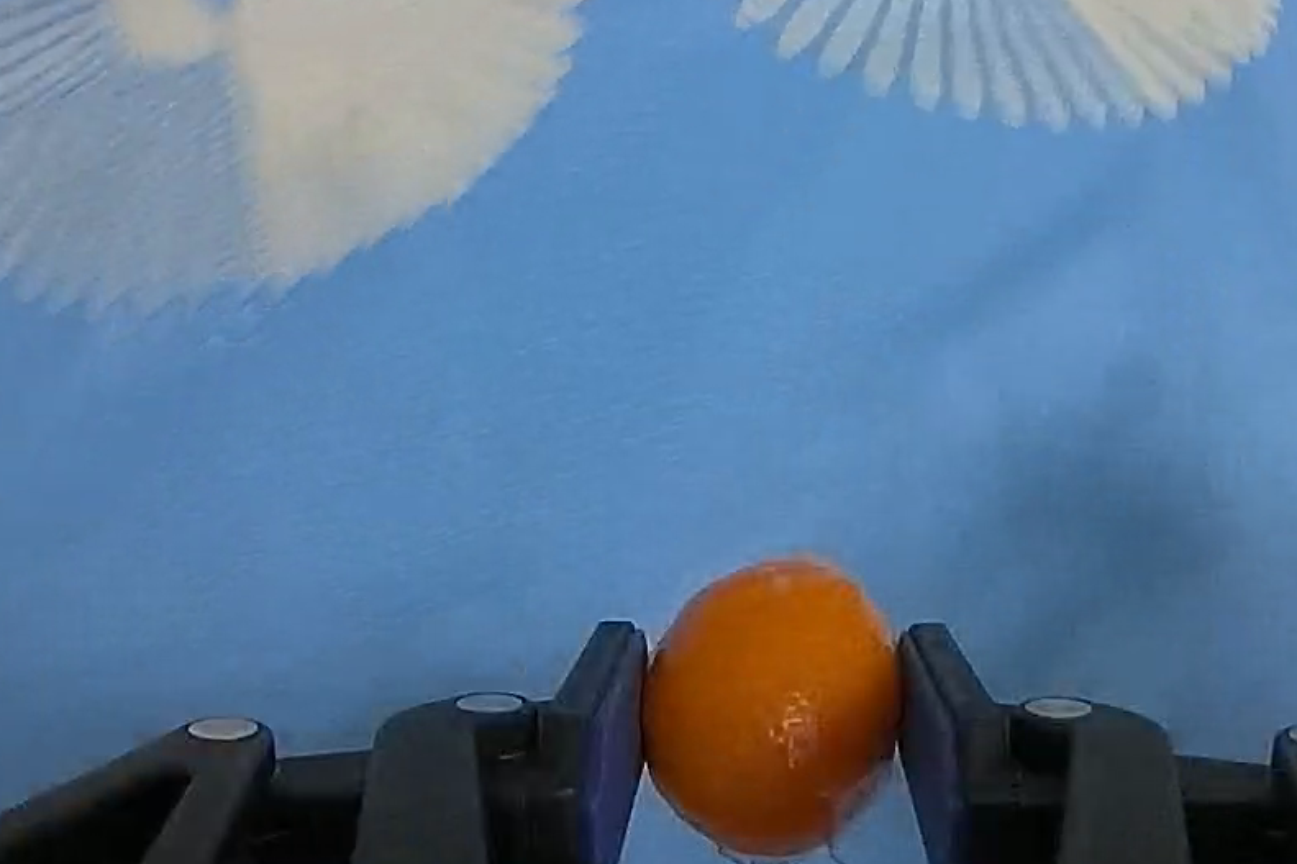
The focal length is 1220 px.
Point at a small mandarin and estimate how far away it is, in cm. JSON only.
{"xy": [774, 677], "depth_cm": 13.1}
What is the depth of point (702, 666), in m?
0.135
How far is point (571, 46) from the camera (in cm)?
39.8
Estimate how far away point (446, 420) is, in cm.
32.3
